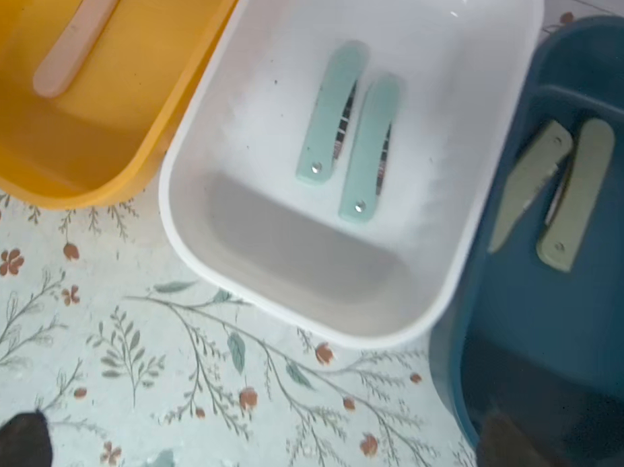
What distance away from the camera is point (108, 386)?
0.934 ft

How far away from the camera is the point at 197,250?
24.2 cm

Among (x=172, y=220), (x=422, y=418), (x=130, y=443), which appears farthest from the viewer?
(x=422, y=418)

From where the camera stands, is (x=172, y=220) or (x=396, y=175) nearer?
(x=172, y=220)

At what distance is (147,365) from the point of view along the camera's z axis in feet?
0.947

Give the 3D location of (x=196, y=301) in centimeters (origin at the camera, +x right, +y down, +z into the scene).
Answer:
(-7.8, 4.0, 29.6)

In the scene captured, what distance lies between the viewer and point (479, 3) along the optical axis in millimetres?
309

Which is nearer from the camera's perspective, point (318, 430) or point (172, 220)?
point (172, 220)

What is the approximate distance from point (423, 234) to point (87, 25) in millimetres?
266

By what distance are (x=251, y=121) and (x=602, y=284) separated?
25.2 cm

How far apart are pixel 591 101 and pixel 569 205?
74 mm

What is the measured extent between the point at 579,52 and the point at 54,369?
0.383 metres

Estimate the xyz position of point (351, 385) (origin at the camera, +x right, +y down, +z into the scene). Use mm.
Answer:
(23, 88, 301)

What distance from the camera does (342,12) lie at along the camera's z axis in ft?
1.057

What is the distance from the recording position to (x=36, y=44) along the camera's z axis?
0.296 m

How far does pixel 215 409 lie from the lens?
0.291 meters

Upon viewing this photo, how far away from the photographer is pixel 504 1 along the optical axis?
11.52 inches

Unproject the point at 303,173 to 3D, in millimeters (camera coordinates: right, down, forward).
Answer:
(-8, -39, 304)

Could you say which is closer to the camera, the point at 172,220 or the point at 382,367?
the point at 172,220

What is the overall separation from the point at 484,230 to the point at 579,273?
0.113 meters

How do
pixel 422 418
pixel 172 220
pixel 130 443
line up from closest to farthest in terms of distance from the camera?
pixel 172 220, pixel 130 443, pixel 422 418

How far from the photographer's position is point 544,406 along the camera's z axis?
309mm

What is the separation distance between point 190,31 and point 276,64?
0.070m
